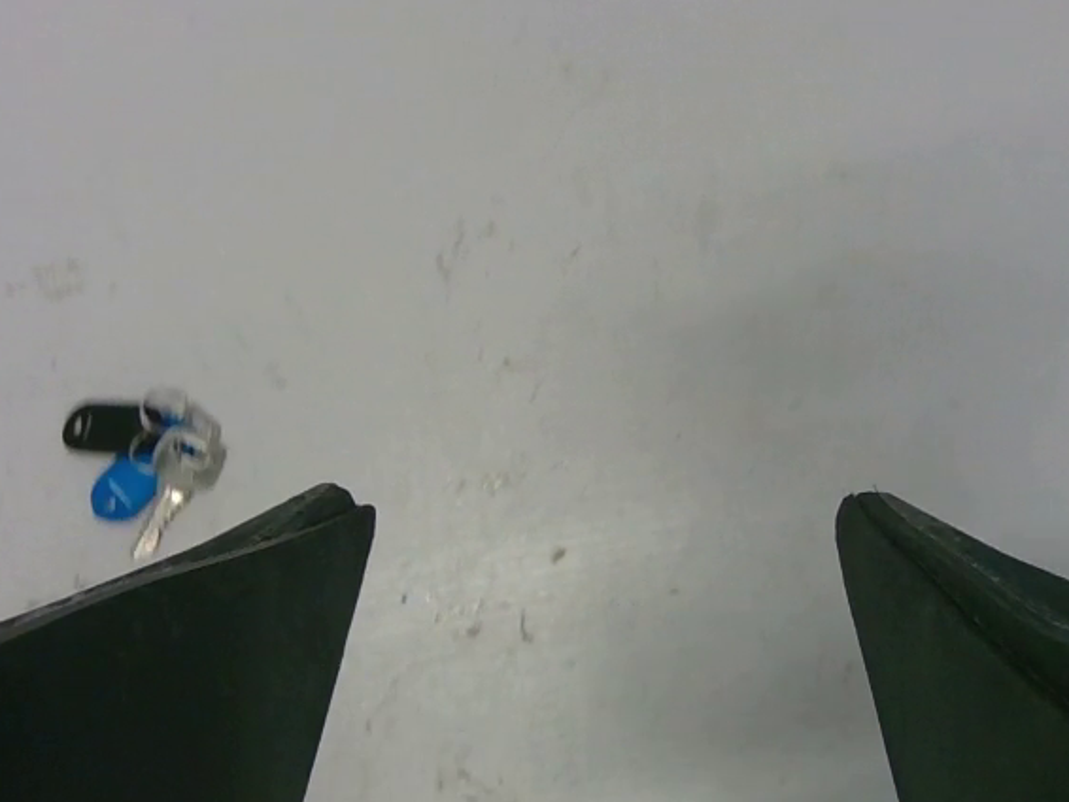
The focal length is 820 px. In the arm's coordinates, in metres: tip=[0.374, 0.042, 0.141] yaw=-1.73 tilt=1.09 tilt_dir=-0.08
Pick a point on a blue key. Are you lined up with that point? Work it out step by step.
Blue key: at (123, 493)
Spot straight below the gripper: (665, 534)
Offset right in the image ≈ -0.214 m
Offset up in the image ≈ 0.016 m
Image right, in the arm's axes = (cos(yaw), sin(yaw)) = (cos(-1.73), sin(-1.73)) = (-0.159, -0.987)
Image up, in the arm's axes = (-sin(yaw), cos(yaw)) = (0.987, -0.159)
Move = offset right * image right + offset up * image up = -0.214 * (-0.159, -0.987) + 0.016 * (0.987, -0.159) = (0.050, 0.209) m
New position = tip + move = (0.374, 0.042) + (0.050, 0.209) = (0.424, 0.251) m
Distance to move = sqrt(0.050^2 + 0.209^2) = 0.215 m
Lined up (within 0.02 m)? 0.215 >= 0.02, so no
